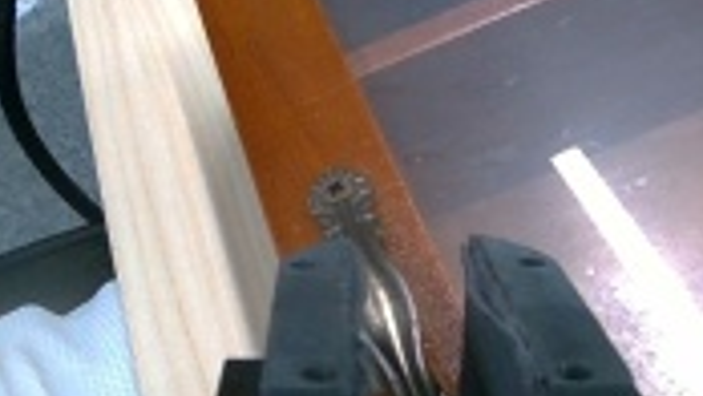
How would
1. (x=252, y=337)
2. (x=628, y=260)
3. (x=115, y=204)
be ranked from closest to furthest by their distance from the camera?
1. (x=628, y=260)
2. (x=252, y=337)
3. (x=115, y=204)

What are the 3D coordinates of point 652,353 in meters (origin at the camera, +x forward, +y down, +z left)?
(0.150, 0.027, -0.052)

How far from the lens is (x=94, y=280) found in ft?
1.359

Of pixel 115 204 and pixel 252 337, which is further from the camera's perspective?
pixel 115 204

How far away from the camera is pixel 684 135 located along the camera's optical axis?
17.9 centimetres

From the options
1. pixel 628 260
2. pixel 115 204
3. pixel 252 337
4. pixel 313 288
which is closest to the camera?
pixel 313 288

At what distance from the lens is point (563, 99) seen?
7.40 inches

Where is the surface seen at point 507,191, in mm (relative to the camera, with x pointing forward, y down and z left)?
(178, -1, -31)

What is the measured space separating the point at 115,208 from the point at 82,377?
75mm

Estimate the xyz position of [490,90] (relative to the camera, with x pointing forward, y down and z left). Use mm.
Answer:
(191, -23, -30)

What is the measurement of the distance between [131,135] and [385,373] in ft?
0.546

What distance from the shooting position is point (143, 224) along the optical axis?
23.1 centimetres

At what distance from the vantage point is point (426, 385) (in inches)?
4.16

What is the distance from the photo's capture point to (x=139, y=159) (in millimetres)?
247

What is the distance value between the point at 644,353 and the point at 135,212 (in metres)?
0.139

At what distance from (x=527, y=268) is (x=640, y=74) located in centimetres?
10.7

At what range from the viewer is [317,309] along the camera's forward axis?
89 millimetres

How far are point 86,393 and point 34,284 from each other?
159 millimetres

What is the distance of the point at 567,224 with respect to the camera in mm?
172

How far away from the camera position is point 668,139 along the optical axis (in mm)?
179

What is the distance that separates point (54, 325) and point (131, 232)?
9.9 centimetres

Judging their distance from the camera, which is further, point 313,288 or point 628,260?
point 628,260
